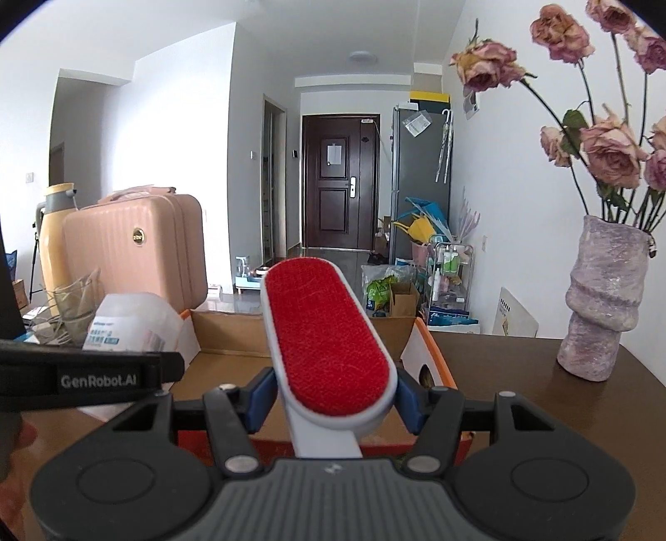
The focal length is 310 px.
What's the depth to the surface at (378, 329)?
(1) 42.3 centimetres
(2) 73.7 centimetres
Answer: (1) 42.3 centimetres
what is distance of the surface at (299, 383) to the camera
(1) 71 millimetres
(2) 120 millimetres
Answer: (2) 120 millimetres
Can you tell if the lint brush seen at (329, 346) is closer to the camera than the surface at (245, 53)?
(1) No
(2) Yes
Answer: (2) Yes
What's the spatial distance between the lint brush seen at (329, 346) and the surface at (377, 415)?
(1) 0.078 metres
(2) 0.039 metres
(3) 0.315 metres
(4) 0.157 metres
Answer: (2) 0.039 metres
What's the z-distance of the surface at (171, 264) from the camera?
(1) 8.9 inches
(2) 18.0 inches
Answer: (2) 18.0 inches
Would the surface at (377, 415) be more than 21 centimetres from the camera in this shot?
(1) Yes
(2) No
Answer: (2) No
